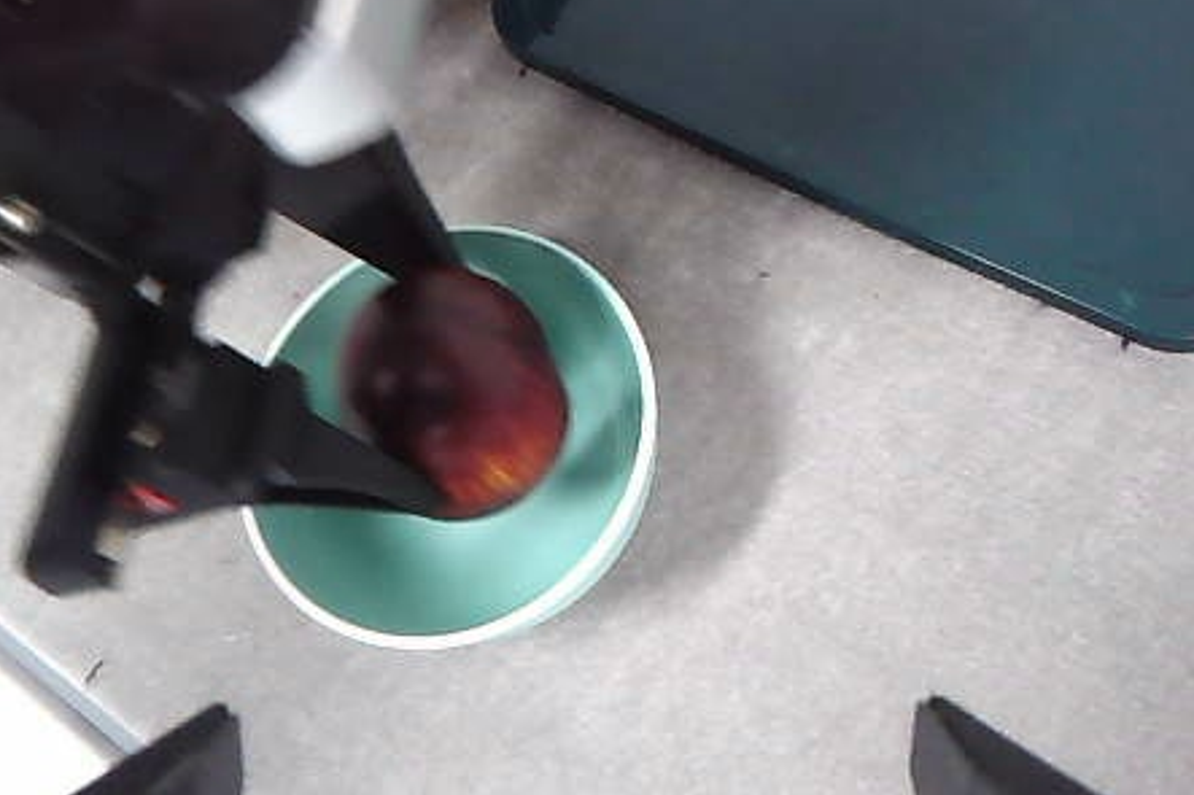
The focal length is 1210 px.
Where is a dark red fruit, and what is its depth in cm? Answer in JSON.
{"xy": [451, 378], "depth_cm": 28.8}
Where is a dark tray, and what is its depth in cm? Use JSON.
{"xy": [1090, 49], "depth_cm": 36.3}
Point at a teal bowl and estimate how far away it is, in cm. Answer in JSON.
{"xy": [397, 580], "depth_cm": 35.6}
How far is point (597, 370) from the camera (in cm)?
35.2
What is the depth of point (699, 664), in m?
0.343
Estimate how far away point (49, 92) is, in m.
0.197
